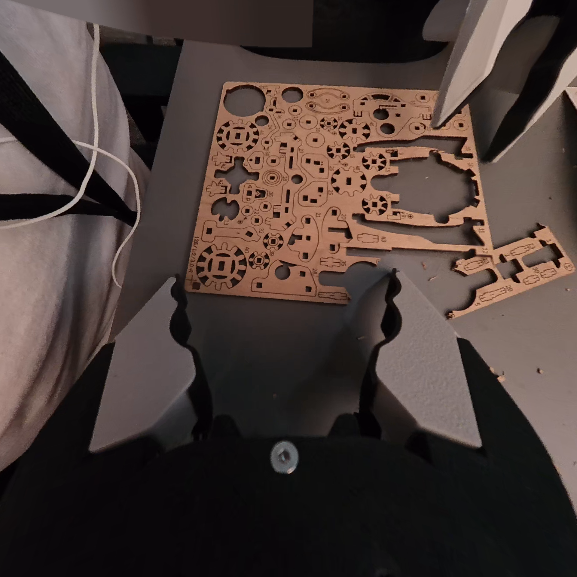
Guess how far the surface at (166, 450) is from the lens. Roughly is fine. Approximately 6 centimeters.
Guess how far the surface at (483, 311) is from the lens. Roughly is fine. Approximately 14 centimeters.
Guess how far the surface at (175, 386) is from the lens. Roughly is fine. Approximately 7 centimeters.
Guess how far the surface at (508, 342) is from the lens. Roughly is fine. Approximately 14 centimeters.
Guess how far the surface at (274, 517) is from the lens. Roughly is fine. Approximately 4 centimeters.
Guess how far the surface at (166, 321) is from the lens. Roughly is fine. Approximately 9 centimeters.
